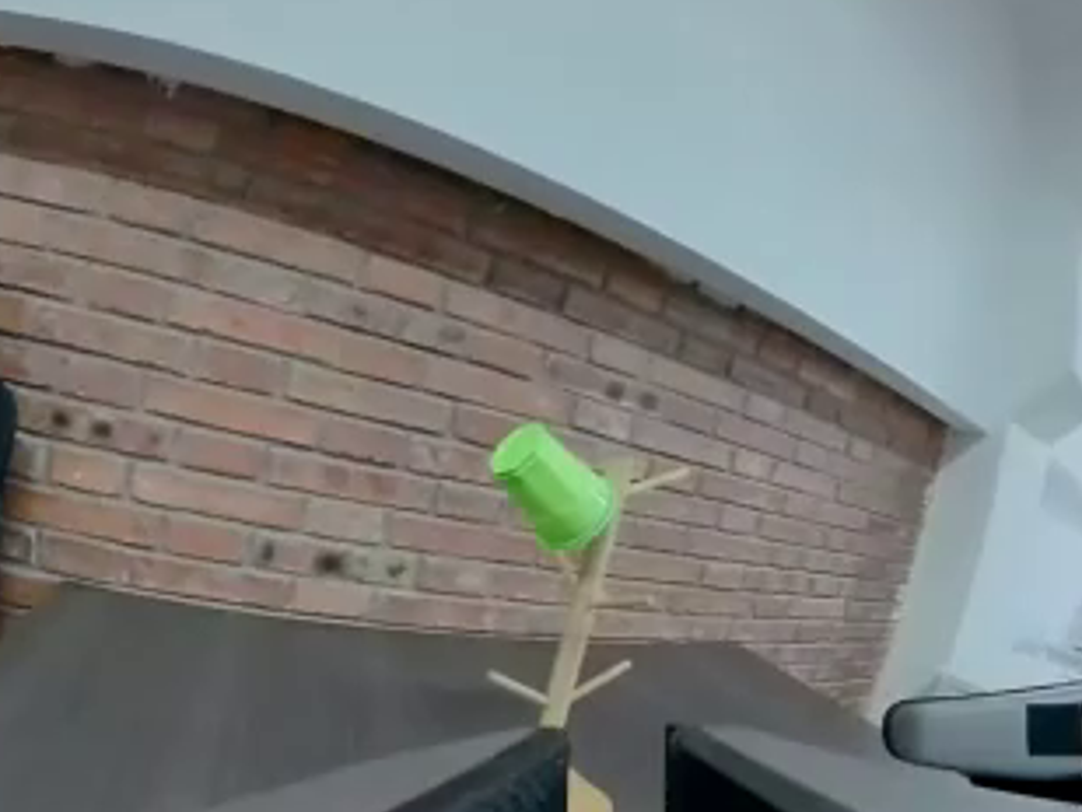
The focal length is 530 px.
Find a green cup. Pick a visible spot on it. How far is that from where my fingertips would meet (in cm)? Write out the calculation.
Where the fingertips would meet: at (653, 712), depth ~ 11.0 cm
Green cup: at (562, 495), depth ~ 37.4 cm
Forward = object depth - fingertip depth = 37.4 - 11.0 = 26.4 cm
Right of the fingertips ~ -4.7 cm
Down from the fingertips ~ -3.4 cm
Distance = sqrt(forward**2 + right**2 + down**2) = sqrt(26.4**2 + (-4.7)**2 + (-3.4)**2) = 27.0 cm
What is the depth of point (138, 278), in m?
0.537
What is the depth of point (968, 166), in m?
1.196
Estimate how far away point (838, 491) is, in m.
1.264
